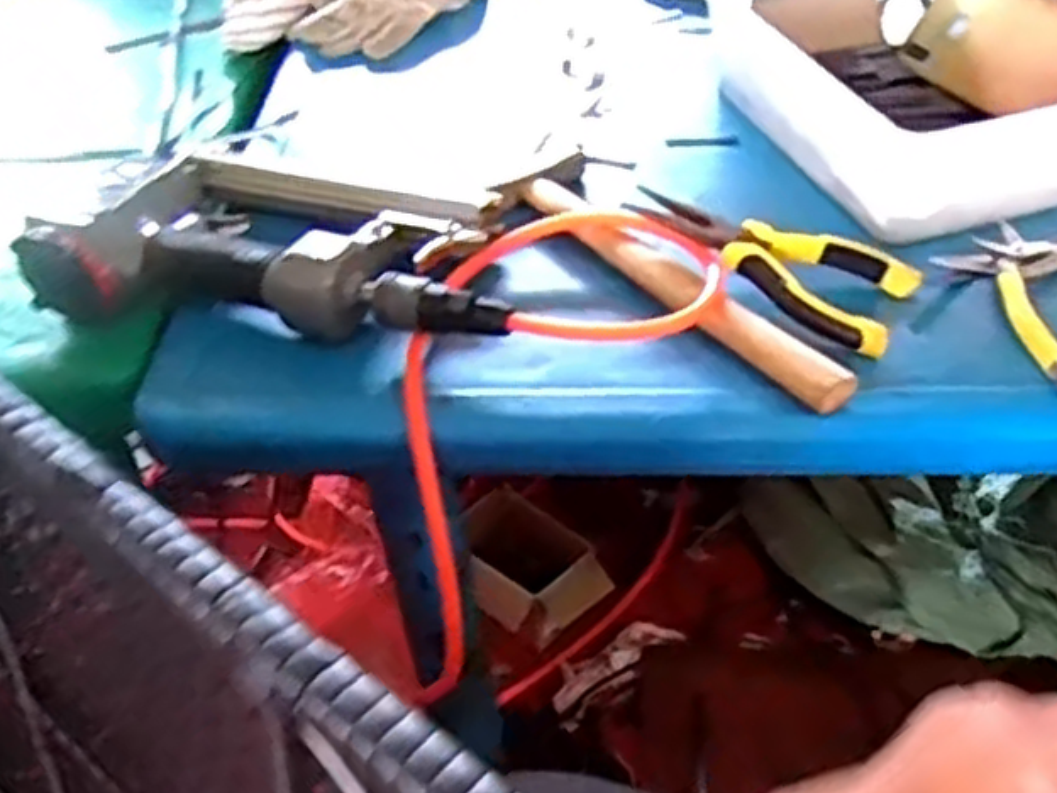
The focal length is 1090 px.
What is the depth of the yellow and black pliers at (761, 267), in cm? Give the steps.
Edges: (623, 204), (889, 336)
Actual span parallel to the image plane ≈ 16.3 cm
Span in pixels = √((889 − 623)² + (336 − 204)²) = 297 px
Distance from the camera = focal length × actual span / span in pixels = 1090 × 16.3 / 297 = 59.8 cm
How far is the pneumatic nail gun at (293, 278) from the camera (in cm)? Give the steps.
Edges: (18, 268), (511, 310)
Actual span parallel to the image plane ≈ 28.8 cm
Span in pixels = √((511 − 18)² + (310 − 268)²) = 495 px
Distance from the camera = focal length × actual span / span in pixels = 1090 × 28.8 / 495 = 63.4 cm
